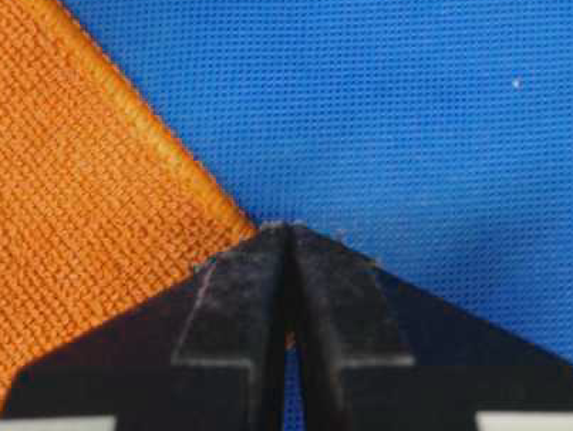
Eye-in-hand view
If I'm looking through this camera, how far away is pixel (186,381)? Roughly 85 millimeters from the viewpoint.
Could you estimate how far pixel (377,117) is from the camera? Pixel (377,117) sits about 180 millimeters away.
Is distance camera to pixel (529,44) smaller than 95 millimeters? no
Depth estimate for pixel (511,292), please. It's roughly 173 millimeters from the lens.
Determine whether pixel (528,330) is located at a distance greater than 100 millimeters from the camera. yes
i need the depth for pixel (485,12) Around 184 millimeters.
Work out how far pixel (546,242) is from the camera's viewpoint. Its depth is about 175 millimeters.
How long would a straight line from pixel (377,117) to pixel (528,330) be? I get 49 millimeters.
